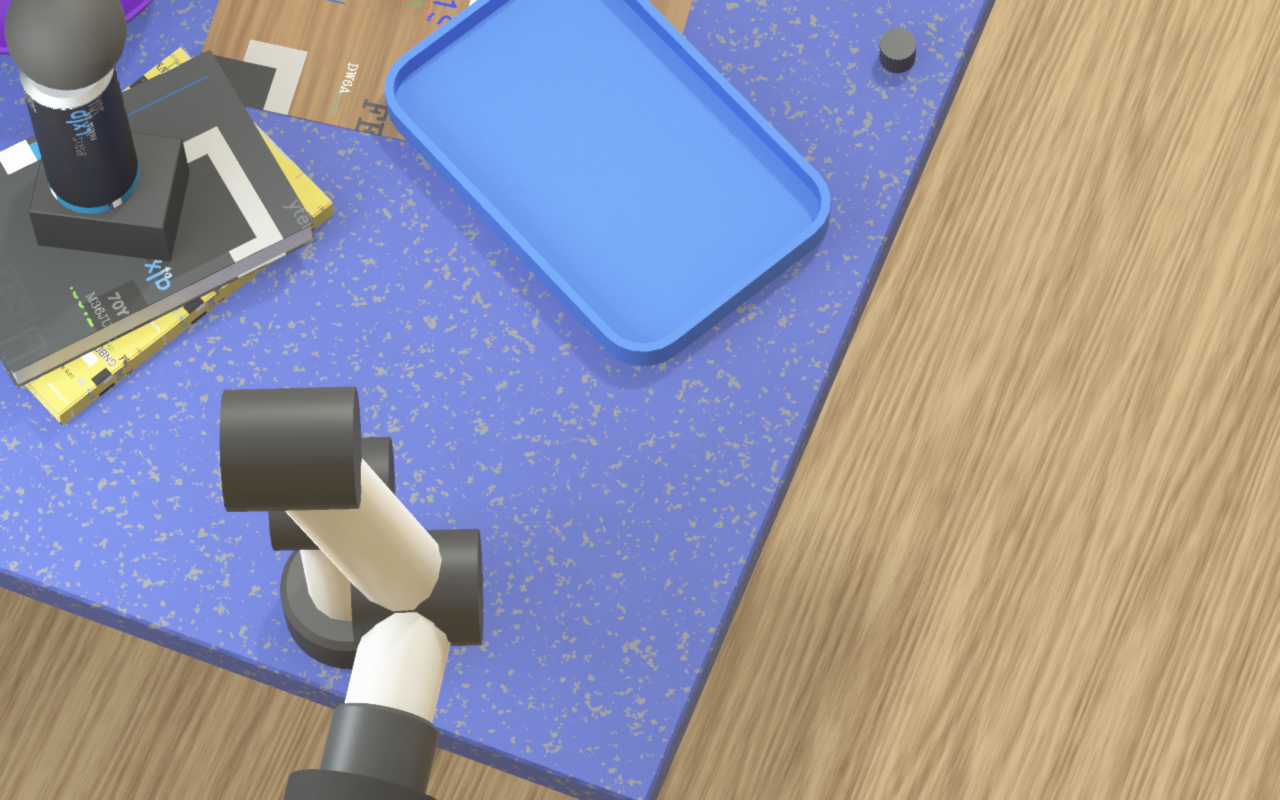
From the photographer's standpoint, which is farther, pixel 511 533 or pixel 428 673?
pixel 511 533

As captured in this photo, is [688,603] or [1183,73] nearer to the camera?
[688,603]

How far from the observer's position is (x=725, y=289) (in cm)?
301.1

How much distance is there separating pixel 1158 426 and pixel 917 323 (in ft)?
0.653

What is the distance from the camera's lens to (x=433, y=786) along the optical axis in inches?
147.36

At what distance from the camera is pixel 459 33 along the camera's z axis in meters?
3.084

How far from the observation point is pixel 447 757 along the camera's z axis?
147.74 inches

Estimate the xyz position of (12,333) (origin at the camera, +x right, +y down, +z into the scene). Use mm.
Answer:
(-363, -38, 2973)

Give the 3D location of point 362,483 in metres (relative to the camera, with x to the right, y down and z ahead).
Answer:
(-0.138, 0.041, 2.553)

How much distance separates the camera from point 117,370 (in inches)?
117.55

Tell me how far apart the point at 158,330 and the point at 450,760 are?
82.7 cm

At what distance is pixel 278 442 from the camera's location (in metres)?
2.503

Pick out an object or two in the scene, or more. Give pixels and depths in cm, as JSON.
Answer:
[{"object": "book", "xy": [211, 241], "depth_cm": 299.6}, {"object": "ball", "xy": [65, 40], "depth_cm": 278.4}]

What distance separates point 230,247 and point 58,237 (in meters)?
0.100

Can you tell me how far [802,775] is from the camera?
12.270ft

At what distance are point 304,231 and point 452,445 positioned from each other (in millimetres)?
155

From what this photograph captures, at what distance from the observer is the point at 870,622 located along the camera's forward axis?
3.791 meters
